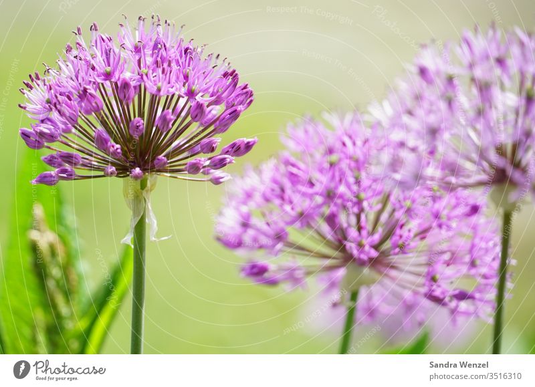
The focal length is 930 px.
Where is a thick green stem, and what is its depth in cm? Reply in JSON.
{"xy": [138, 283], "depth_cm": 35.4}
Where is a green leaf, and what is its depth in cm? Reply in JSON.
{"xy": [107, 303], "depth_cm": 37.5}
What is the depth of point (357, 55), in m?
0.545
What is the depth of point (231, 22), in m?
0.530
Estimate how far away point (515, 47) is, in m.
0.416
